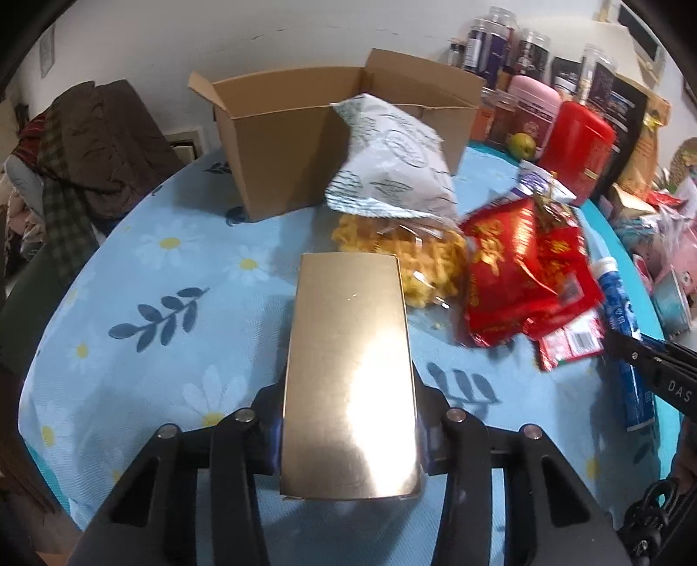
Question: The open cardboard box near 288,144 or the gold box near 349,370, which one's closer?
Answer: The gold box sits closer.

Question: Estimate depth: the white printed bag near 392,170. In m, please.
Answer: That's 0.121 m.

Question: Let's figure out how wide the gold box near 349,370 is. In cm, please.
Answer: Something like 4.5 cm.

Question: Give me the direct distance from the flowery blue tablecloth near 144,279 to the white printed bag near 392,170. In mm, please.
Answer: That's roughly 167 mm.

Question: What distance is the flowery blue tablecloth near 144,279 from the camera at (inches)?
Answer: Looks like 5.5 in.

